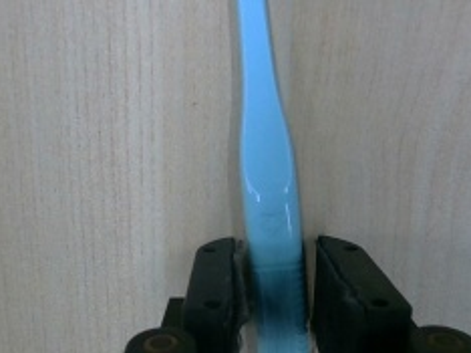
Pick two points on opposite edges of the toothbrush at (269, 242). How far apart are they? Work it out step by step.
Actual size ≈ 1.1 cm
Edges: (248, 244), (300, 240)
Size in pixels = √((300 - 248)² + (244 - 240)²) = 52 px
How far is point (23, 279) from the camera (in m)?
0.111
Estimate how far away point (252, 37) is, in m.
0.097
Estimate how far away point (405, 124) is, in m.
0.103
